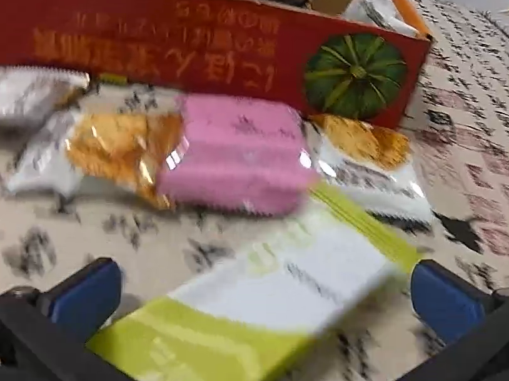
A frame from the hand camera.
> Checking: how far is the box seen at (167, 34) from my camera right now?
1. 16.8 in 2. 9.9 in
2
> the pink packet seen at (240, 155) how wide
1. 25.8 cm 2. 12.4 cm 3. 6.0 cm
3
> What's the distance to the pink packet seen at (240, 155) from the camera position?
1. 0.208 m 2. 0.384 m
1
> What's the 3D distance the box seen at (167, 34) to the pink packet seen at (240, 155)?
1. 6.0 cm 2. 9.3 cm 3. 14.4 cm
2
